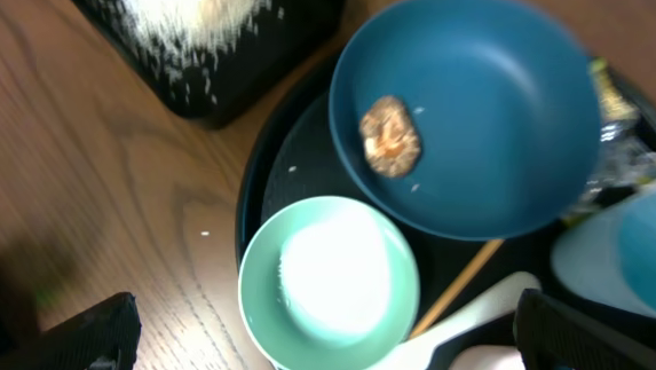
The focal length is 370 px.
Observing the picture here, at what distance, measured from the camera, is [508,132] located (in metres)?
0.317

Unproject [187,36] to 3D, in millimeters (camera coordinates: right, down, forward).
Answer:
(-135, -142, 354)

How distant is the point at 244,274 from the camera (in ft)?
0.835

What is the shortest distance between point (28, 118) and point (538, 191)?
1.478ft

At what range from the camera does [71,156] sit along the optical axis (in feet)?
1.086

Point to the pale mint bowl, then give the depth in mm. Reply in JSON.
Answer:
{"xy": [330, 283], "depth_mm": 291}

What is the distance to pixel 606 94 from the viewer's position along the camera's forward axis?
0.299 metres

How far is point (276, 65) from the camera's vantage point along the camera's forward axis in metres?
0.320

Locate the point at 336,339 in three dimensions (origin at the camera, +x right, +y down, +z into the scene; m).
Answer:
(0.006, 0.117, 0.279)

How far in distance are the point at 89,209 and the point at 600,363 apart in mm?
359

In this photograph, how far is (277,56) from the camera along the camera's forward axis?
13.64 inches

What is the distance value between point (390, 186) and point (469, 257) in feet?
0.277

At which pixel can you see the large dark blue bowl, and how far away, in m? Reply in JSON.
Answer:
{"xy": [466, 109], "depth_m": 0.325}

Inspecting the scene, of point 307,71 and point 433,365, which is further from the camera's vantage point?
point 307,71

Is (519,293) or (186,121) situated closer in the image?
(519,293)

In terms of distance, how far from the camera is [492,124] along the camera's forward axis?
1.052 feet

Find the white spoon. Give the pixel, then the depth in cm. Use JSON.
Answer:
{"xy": [466, 320], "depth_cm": 28.2}

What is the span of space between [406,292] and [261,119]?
0.191m

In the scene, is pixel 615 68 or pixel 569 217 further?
pixel 615 68

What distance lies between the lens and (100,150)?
33.1cm
